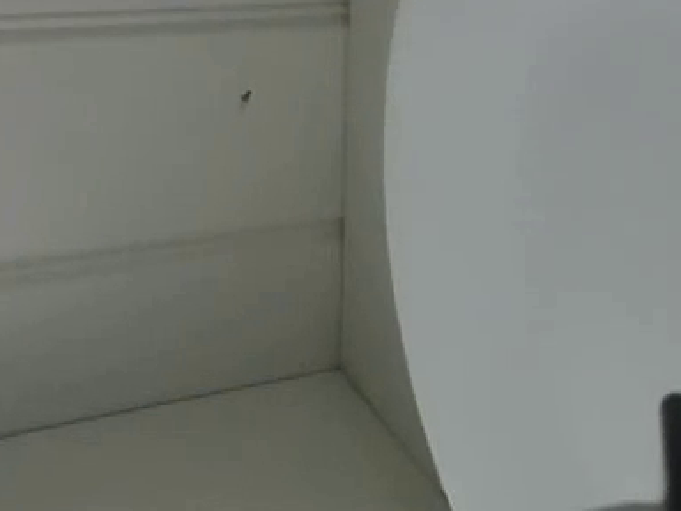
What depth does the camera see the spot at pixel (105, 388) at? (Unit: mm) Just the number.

370

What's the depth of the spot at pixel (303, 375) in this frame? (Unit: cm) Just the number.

39.4

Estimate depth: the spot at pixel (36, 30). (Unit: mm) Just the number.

322

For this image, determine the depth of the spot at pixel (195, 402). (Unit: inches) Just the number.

15.0

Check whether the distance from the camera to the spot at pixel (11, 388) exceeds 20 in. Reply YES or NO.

NO

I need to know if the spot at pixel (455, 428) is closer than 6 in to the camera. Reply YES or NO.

NO

